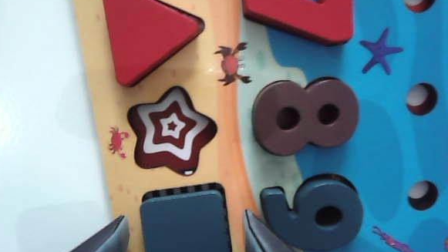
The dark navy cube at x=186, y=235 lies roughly 0.5cm from the fingertips.
